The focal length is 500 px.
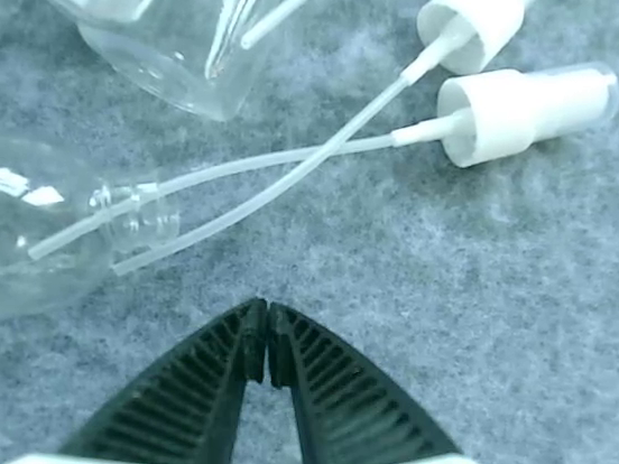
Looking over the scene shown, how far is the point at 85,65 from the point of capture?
5.73 inches

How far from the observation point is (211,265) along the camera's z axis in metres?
0.138

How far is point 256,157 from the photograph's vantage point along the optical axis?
0.466 ft

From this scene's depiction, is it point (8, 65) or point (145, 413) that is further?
point (8, 65)

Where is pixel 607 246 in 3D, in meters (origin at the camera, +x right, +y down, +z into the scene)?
(0.082, 0.004, 0.140)

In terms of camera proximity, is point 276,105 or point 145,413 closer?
point 145,413

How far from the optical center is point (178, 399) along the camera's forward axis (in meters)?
0.092

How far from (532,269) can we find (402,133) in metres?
0.051

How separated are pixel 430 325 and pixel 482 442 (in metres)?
0.032

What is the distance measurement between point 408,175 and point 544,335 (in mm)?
56

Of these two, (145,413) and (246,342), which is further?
(246,342)

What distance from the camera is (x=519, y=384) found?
135 millimetres

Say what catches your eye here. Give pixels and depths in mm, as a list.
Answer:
- spray tops [527, 113]: 127 mm

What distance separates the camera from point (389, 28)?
14.7 cm

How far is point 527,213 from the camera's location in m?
0.141

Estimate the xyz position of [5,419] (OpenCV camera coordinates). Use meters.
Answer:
(-0.079, 0.049, 0.132)

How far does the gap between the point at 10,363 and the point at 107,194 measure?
0.051 m

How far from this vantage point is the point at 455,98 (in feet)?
0.434
